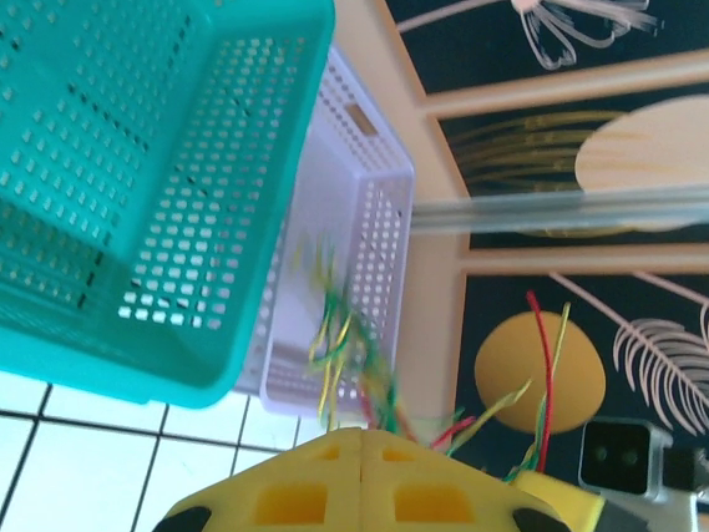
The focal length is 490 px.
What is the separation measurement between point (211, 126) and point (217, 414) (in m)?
0.25

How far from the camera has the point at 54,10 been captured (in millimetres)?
304

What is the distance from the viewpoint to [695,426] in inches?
23.92

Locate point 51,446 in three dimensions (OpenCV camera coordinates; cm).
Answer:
(-18.9, 11.3, 30.2)

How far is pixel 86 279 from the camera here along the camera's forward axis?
322 millimetres

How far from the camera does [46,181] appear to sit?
29.9 centimetres

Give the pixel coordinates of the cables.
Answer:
(332, 334)

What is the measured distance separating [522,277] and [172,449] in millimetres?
581

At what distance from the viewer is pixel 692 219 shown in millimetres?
694

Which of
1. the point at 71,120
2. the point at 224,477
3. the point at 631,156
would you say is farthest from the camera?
the point at 631,156

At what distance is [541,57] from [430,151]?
215 mm

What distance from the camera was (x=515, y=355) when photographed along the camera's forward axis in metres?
0.74

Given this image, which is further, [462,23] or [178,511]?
[462,23]

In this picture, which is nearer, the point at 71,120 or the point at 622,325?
the point at 71,120

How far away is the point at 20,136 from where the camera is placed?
286 mm

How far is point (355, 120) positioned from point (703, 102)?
0.39 meters

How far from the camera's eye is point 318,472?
7.4 centimetres

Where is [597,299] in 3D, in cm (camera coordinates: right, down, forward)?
(35.6, 4.9, 71.7)
